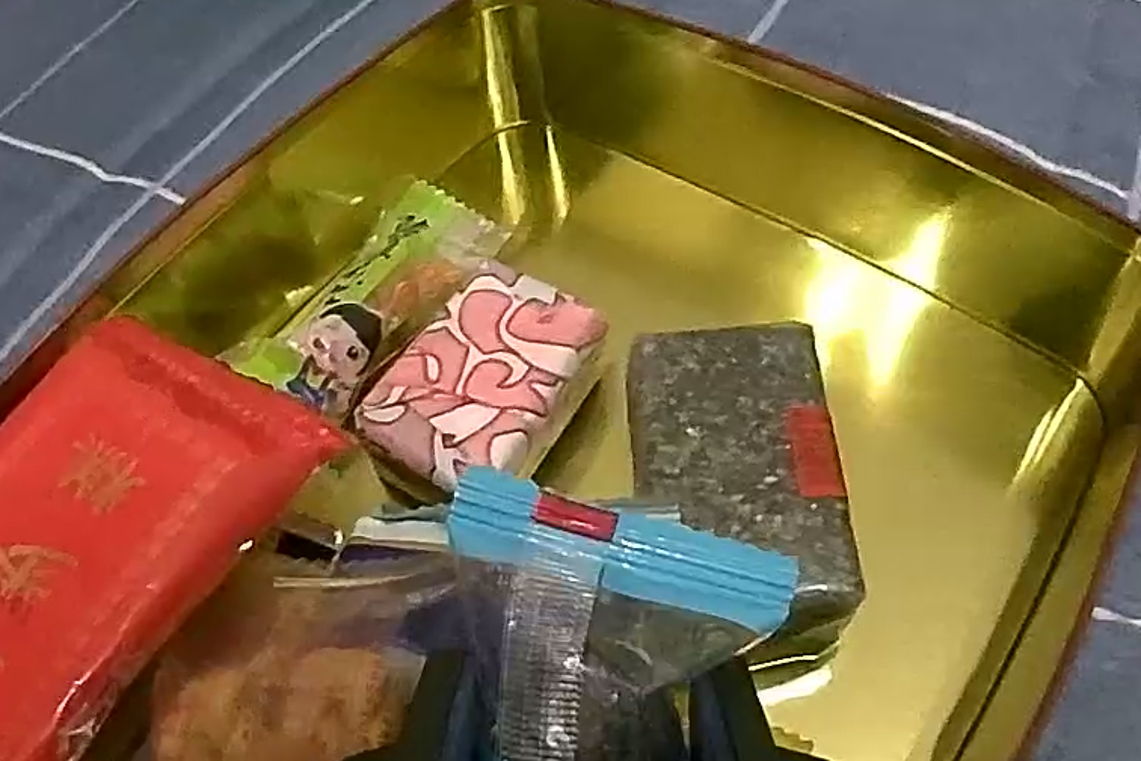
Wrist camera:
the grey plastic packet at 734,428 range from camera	16.2 cm
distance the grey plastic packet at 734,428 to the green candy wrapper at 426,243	9.3 cm
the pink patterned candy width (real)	3.3 cm
